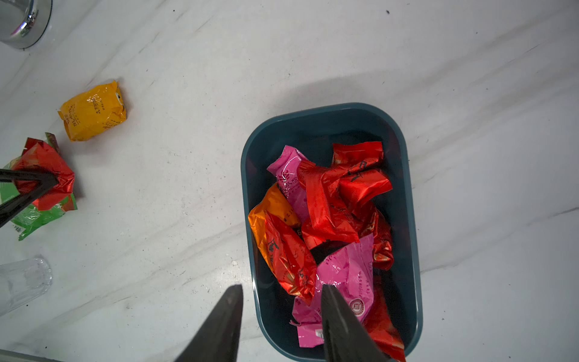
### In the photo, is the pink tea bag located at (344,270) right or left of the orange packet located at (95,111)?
Right.

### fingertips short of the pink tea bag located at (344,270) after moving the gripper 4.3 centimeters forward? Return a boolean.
True

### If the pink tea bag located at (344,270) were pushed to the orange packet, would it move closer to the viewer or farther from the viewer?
Farther.

